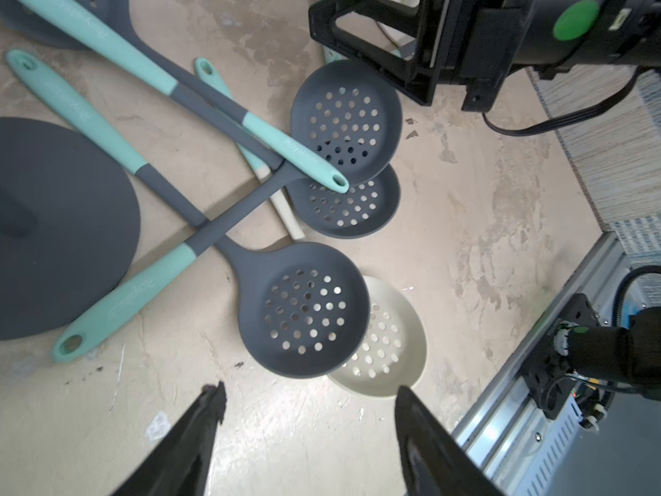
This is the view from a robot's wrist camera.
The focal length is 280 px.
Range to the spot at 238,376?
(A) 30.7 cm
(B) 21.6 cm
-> (B) 21.6 cm
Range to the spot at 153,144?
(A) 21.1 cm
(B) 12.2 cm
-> (A) 21.1 cm
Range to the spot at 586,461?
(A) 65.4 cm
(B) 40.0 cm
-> (B) 40.0 cm
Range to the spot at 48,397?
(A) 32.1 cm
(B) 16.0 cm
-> (B) 16.0 cm
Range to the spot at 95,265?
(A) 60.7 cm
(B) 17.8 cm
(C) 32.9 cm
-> (B) 17.8 cm
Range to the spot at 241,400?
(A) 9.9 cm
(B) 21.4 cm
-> (B) 21.4 cm
